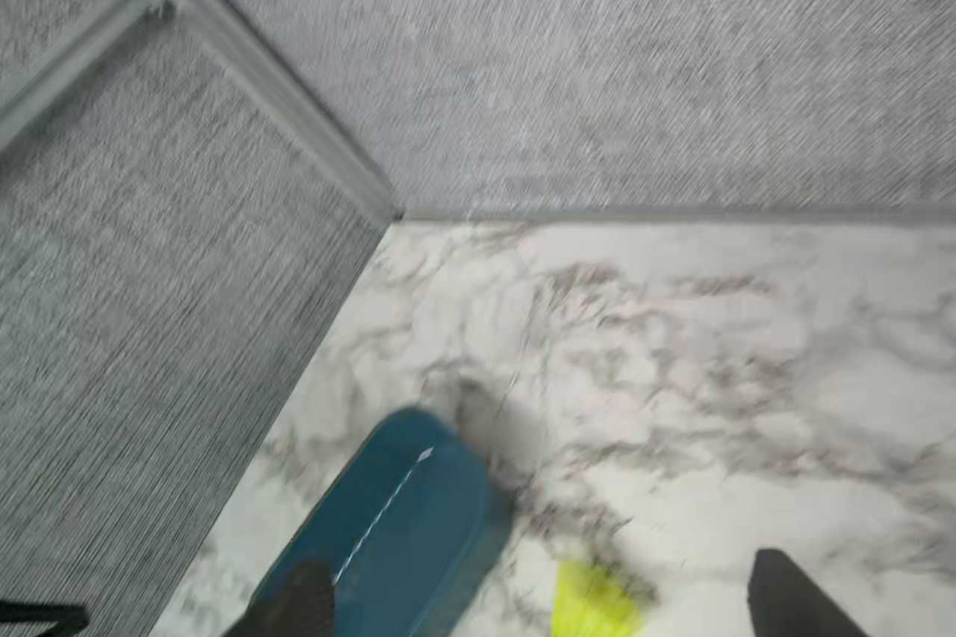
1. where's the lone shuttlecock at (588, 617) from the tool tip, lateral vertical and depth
3.2 cm right, 23.2 cm down, 14.7 cm forward
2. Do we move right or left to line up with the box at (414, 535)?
left
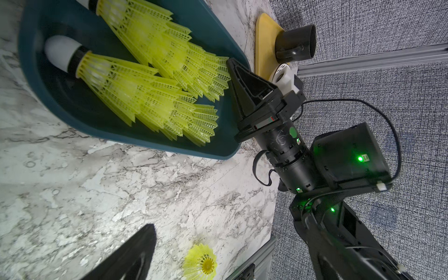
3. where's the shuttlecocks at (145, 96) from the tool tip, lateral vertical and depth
8.5 cm left, 5.5 cm up, 10.0 cm forward
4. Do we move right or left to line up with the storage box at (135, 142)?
left
